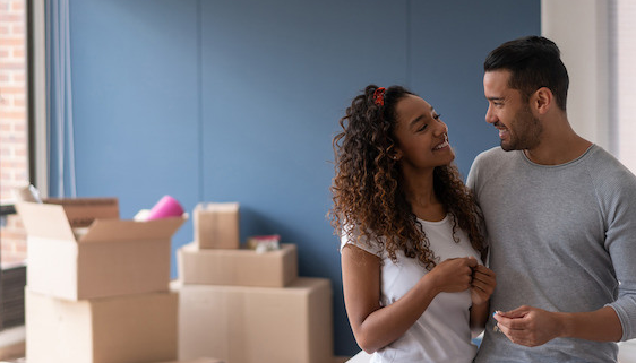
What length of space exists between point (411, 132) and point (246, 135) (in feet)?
9.52

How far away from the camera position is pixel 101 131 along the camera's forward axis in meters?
4.87

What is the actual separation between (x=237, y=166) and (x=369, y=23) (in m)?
1.12

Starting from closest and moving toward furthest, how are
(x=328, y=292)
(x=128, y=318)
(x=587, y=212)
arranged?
(x=587, y=212)
(x=128, y=318)
(x=328, y=292)

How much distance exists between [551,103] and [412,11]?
2.63 metres

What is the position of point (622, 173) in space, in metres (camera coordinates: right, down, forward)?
(0.61, -0.02, 1.56)

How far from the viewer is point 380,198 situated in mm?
1672

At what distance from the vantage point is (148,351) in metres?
3.72

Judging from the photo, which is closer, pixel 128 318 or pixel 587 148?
pixel 587 148

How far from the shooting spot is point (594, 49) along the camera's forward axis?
386 cm

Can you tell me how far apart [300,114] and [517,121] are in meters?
2.84

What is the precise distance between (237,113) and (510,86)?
303 centimetres

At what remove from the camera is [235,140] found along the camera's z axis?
15.0 feet

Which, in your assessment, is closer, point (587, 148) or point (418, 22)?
point (587, 148)

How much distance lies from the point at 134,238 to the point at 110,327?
0.43 meters

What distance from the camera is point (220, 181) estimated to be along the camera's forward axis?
4.60m

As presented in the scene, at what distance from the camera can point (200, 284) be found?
14.1ft

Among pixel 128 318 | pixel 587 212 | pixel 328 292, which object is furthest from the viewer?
pixel 328 292

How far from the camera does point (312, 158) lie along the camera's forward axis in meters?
4.41

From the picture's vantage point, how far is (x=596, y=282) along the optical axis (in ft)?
5.19

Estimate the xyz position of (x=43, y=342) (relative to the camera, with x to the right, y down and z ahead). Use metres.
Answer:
(-1.31, 0.77, 3.71)

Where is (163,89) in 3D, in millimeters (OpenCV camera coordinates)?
(-933, -553, 4721)
